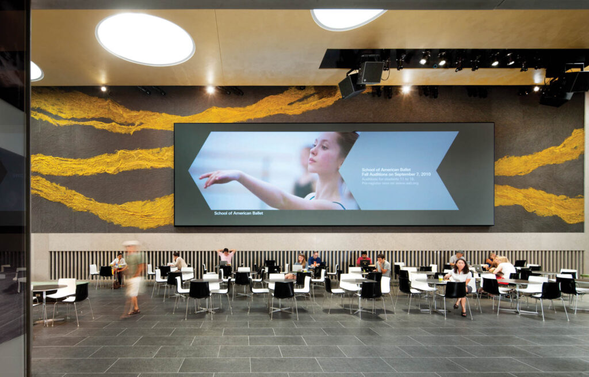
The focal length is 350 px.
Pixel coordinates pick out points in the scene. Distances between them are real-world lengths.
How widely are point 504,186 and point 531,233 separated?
1.87 meters

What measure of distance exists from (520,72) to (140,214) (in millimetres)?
12877

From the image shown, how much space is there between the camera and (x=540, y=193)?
39.6 ft

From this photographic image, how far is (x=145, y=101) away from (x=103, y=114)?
57.7 inches

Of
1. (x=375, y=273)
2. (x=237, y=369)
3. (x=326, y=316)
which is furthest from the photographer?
(x=375, y=273)

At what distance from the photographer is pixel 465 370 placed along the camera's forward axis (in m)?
4.45

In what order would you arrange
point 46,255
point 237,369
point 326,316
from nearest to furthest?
point 237,369 → point 326,316 → point 46,255

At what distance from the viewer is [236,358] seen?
15.7 feet

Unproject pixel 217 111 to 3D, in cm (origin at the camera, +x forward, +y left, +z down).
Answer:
(1197, 264, -263)

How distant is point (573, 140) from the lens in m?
12.1

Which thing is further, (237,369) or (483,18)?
(483,18)

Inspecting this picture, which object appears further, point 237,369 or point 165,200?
point 165,200

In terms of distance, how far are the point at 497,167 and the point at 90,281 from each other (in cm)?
1421

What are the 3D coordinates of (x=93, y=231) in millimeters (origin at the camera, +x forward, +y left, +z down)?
(11664, 6741, 1446)

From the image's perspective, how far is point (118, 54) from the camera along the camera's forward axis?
30.2ft

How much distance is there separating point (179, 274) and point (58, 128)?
742cm

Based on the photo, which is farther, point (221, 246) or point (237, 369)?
point (221, 246)

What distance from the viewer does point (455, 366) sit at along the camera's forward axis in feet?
15.0

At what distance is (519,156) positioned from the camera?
12.1m

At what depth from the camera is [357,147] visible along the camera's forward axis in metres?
11.9

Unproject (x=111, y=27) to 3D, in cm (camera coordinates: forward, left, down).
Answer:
(902, 475, -416)

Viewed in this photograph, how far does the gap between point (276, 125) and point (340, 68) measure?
2950mm

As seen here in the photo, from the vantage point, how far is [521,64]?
9508mm
